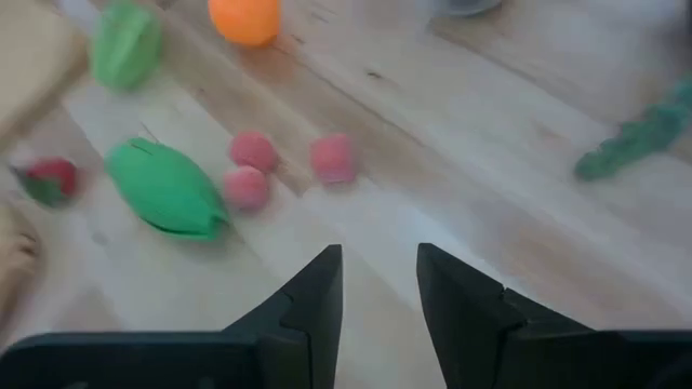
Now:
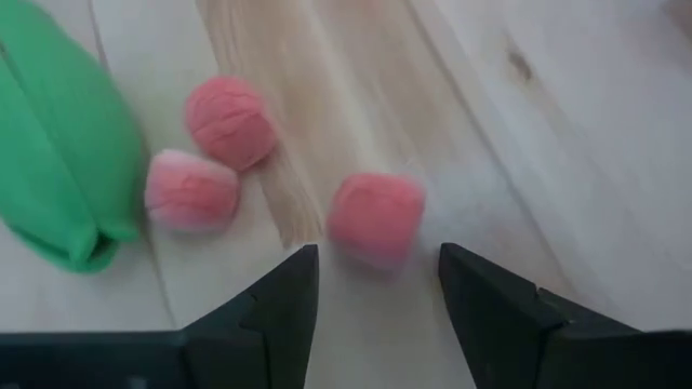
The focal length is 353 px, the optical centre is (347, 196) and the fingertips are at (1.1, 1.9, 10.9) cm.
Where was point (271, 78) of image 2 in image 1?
[261, 129]
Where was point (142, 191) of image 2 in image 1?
[218, 193]
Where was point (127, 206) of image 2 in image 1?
[216, 201]
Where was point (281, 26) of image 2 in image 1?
[254, 105]
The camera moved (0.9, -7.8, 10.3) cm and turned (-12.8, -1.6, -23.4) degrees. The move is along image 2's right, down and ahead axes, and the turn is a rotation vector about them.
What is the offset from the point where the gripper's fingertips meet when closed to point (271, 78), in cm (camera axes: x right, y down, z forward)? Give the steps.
In image 1: (261, 129)
Lens distortion: small
With the camera's turn undone = (261, 129) rotated by (12.8, 1.6, 23.4) degrees = (317, 15)
Shift in y = 15 − 78 = -63 px
Pixels from centre = 15 − 196 = -181 px
Depth = (focal length × move down − pixels from centre × move ahead) ÷ shift = (353 × (-7.8) − (-181) × 10.3) ÷ (-63) = (-2753.4 − (-1864.3)) ÷ (-63) = -889.1 ÷ (-63) = 14.1 cm
Right of the camera = (x − centre x) × depth ÷ focal length = (271 − 347) × 14.1 ÷ 353 = -3.0 cm
Down from the camera = (y − centre y) × depth ÷ focal length = (78 − 196) × 14.1 ÷ 353 = -4.7 cm
Offset = (right, down, depth) − fingertips = (-3.0, -4.7, 14.1) − (1.1, 1.9, 10.9) = (-4.1, -6.6, 3.2) cm
Between the fingers? no
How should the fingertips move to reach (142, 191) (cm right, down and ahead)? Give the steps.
In image 1: (218, 193)
Lens distortion: small
With the camera's turn undone = (218, 193) rotated by (12.8, 1.6, 23.4) degrees = (252, 64)
Shift in y = 64 − 191 = -127 px
Pixels from centre = 64 − 196 = -132 px
Depth = (focal length × move down − pixels from centre × move ahead) ÷ shift = (353 × (-7.8) − (-132) × 10.3) ÷ (-127) = (-2753.4 − (-1359.6)) ÷ (-127) = -1393.8 ÷ (-127) = 11.0 cm
Right of the camera = (x − centre x) × depth ÷ focal length = (142 − 347) × 11.0 ÷ 353 = -6.4 cm
Down from the camera = (y − centre y) × depth ÷ focal length = (191 − 196) × 11.0 ÷ 353 = -0.2 cm
Offset = (right, down, depth) − fingertips = (-6.4, -0.2, 11.0) − (1.1, 1.9, 10.9) = (-7.5, -2.1, 0.1) cm
Between the fingers? no
